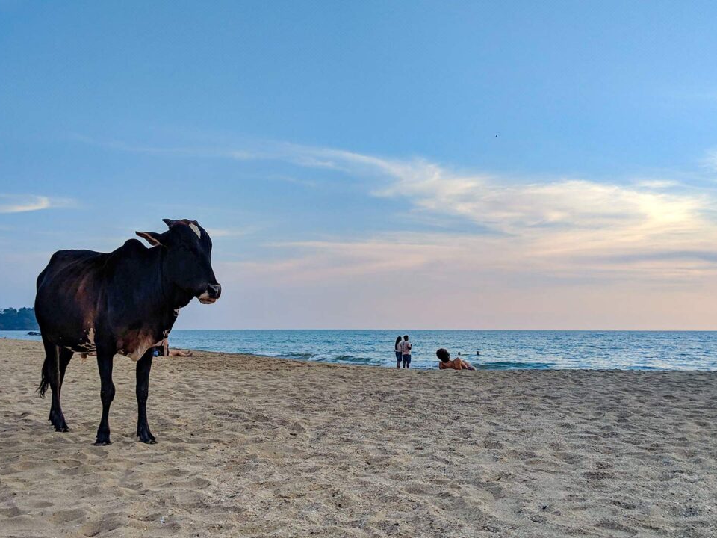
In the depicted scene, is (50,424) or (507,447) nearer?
(507,447)

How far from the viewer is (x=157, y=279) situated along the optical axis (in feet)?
22.0

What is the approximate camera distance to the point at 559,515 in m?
4.38

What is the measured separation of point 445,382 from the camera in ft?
44.5

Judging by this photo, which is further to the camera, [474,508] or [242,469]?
[242,469]

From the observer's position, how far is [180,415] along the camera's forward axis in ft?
28.7

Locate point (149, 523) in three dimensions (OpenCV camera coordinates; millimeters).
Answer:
(-1430, 1736, 4093)

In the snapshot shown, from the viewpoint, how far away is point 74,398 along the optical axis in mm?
10420

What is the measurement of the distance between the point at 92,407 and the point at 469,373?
9693 millimetres

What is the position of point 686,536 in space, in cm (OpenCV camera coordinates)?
(212, 173, 400)

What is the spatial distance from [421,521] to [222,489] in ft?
5.69

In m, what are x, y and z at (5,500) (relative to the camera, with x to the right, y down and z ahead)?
(-2.70, 1.77, 4.56)

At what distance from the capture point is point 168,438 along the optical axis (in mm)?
7058

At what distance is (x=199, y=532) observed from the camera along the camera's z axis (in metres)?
3.96

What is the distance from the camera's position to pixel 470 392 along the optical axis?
466 inches

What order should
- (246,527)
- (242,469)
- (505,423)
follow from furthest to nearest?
(505,423)
(242,469)
(246,527)

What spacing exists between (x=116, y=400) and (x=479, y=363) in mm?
23591

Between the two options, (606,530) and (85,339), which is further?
(85,339)

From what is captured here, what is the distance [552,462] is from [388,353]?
141ft

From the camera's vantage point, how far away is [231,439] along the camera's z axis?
706 centimetres

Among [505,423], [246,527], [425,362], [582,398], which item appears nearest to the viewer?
[246,527]

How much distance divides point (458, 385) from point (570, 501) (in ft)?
27.7

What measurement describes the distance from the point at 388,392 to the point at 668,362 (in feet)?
112
